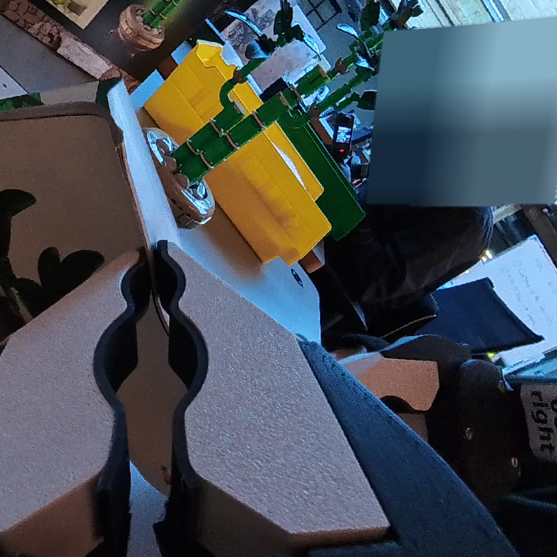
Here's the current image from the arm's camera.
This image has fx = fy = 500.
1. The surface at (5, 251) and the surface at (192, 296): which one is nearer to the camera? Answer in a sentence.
Of the surface at (5, 251) and the surface at (192, 296), the shallower in depth is the surface at (192, 296).
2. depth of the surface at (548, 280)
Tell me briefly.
The depth of the surface at (548, 280) is 397.2 centimetres.
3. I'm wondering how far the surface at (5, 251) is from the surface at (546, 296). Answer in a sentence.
The distance from the surface at (546, 296) to the surface at (5, 251) is 421.1 centimetres.
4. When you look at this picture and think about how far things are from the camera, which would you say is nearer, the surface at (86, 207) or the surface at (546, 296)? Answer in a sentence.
Between the surface at (86, 207) and the surface at (546, 296), the one closer to the camera is the surface at (86, 207).
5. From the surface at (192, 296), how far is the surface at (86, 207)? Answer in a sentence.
Going straight from the surface at (192, 296) to the surface at (86, 207) covers 6.8 centimetres.
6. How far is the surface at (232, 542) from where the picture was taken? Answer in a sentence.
From the viewpoint of this photo, the surface at (232, 542) is 6.9 centimetres away.
